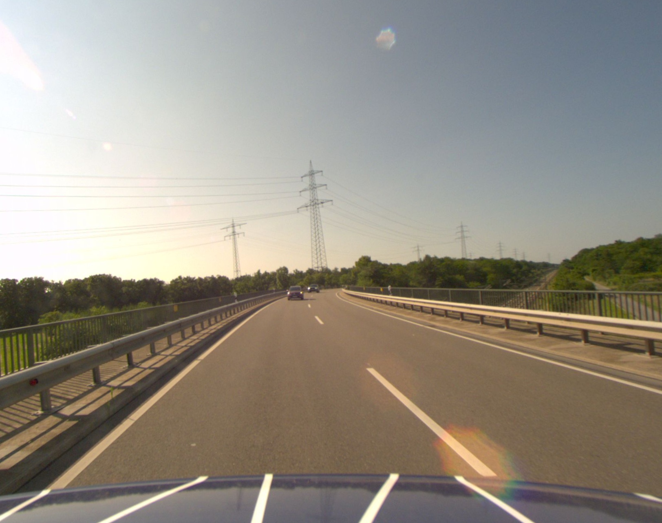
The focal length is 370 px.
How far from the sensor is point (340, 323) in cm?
1573

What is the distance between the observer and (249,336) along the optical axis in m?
12.0

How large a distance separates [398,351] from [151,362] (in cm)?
575

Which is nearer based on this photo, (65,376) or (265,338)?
(65,376)

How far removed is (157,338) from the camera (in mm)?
7483

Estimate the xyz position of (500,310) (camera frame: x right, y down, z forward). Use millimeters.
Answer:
(5325, 1628, 13077)

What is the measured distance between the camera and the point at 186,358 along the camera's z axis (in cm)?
793

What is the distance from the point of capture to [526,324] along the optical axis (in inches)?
385

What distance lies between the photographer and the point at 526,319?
9.82 metres

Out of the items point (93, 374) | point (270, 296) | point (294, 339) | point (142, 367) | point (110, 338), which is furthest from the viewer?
point (270, 296)

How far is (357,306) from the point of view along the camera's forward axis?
83.7 ft

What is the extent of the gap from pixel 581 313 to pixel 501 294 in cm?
323

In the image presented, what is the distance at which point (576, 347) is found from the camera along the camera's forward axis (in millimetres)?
8953

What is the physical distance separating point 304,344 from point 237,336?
295 cm

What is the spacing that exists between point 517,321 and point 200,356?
799 cm

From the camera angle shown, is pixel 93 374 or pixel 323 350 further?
pixel 323 350

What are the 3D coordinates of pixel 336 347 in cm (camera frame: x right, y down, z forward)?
(7, 225, 974)

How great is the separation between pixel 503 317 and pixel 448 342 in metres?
1.59

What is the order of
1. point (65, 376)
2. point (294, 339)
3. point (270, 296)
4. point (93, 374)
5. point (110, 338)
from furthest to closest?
point (270, 296)
point (294, 339)
point (110, 338)
point (93, 374)
point (65, 376)

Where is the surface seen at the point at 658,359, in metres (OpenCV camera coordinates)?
(5.63, 1.77, 7.52)

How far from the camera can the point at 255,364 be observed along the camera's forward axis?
25.2 ft

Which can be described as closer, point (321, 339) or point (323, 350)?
point (323, 350)

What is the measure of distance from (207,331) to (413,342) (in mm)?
7280
